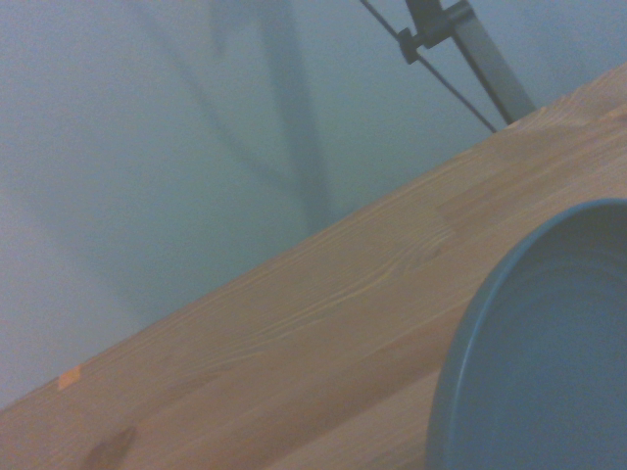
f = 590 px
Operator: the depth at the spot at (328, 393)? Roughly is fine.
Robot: 400 millimeters
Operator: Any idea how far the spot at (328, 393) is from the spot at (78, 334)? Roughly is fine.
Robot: 585 millimeters
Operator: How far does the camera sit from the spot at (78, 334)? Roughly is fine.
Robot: 868 millimeters
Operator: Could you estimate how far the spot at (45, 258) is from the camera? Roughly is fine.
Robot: 786 millimeters
